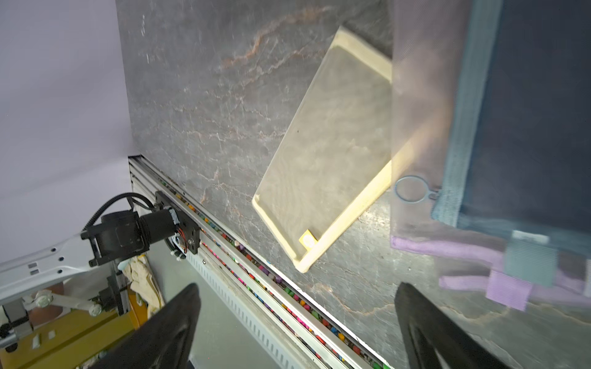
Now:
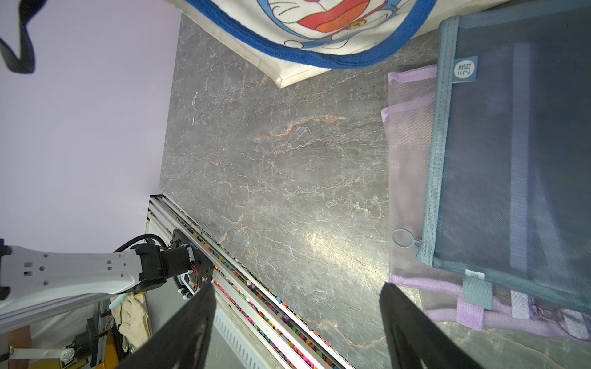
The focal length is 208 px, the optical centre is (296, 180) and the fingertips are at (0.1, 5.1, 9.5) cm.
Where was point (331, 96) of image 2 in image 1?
out of view
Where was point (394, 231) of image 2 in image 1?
[399, 180]
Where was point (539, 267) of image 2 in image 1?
out of view
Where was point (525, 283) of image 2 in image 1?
out of view
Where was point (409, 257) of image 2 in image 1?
[420, 214]
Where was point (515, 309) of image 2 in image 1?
[590, 284]
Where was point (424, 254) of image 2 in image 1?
[445, 210]
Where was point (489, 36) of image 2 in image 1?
out of view
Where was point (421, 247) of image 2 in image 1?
[439, 201]
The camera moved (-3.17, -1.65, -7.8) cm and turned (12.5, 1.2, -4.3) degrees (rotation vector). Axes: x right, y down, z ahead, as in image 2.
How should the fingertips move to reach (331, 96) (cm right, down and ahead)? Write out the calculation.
Match in image 1: out of view, so can't triangulate
Depth by eye ≈ 29.9 cm
Right of the camera ≈ 5.2 cm
Down from the camera ≈ -11.2 cm
Offset = (right, down, depth) - fingertips = (5.2, -11.2, 29.9) - (0.1, 5.1, 9.5) = (5.1, -16.3, 20.4) cm
Between the fingers? no
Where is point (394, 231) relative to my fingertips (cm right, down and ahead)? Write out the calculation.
Match in image 1: (399, 180)
Lens distortion: small
Corrected for the turn = (399, 180) rotated by (-12.5, -1.2, 4.3) degrees = (394, 234)
Disparity in y = 234 - 231 = 3 px, too small to triangulate
Depth by eye ≈ 23.9 cm
Right of the camera ≈ 11.4 cm
Down from the camera ≈ 5.5 cm
Offset = (right, down, depth) - fingertips = (11.4, 5.5, 23.9) - (0.1, 5.1, 9.5) = (11.3, 0.4, 14.4) cm
Between the fingers? no
